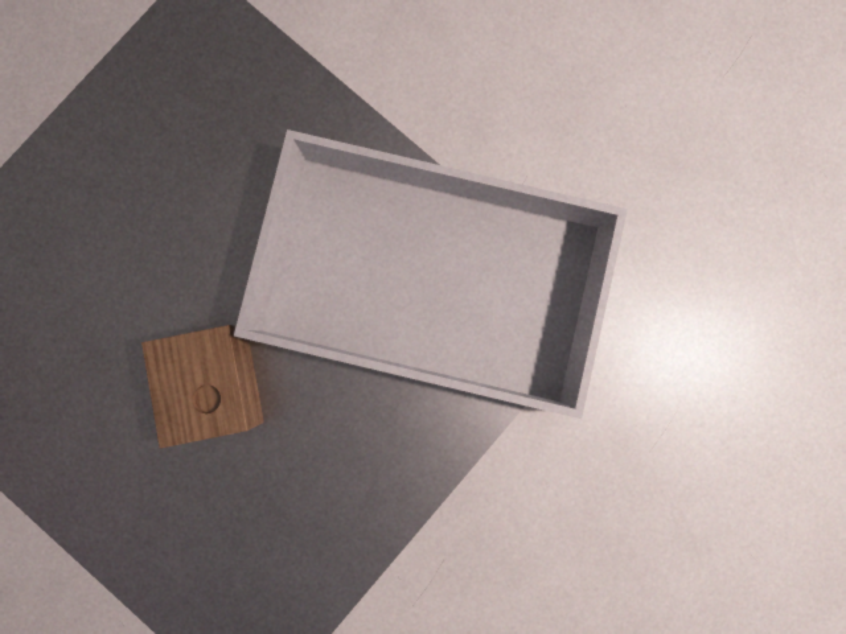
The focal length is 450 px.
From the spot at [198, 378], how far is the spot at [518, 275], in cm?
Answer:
20.3
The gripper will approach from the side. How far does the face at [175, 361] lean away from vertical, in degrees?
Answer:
90
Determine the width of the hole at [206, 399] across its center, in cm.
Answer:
1.7
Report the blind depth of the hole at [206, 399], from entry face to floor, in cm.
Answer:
0.5
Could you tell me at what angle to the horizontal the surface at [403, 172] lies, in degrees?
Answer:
90
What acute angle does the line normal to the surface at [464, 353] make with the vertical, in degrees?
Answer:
0
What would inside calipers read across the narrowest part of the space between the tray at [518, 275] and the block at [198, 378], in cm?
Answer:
0.4
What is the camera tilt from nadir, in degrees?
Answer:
3
